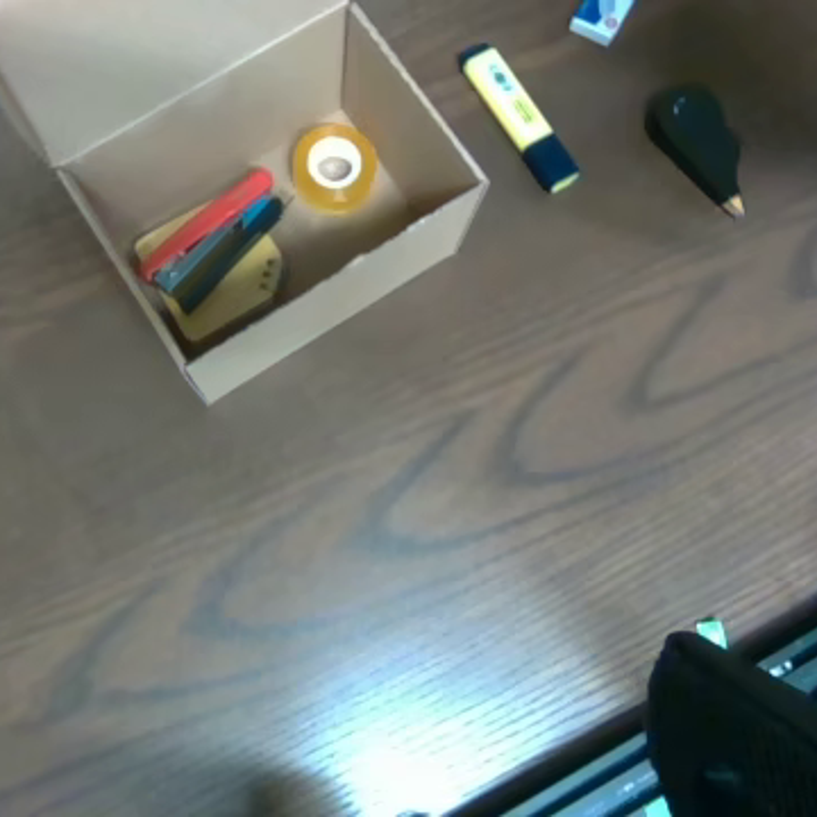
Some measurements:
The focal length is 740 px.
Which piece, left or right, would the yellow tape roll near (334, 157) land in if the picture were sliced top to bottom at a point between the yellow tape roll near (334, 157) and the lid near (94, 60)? Right
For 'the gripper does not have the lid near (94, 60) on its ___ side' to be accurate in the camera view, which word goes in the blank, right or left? Right
